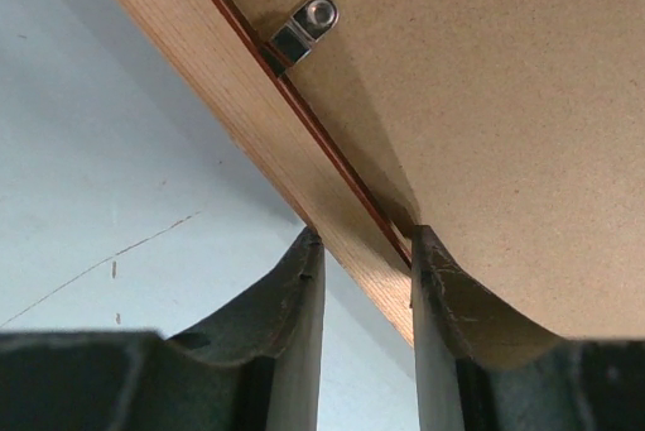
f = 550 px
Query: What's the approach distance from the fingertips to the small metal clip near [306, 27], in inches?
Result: 0.8in.
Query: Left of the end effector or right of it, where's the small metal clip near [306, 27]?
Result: Left.
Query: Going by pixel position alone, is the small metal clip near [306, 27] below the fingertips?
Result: No.
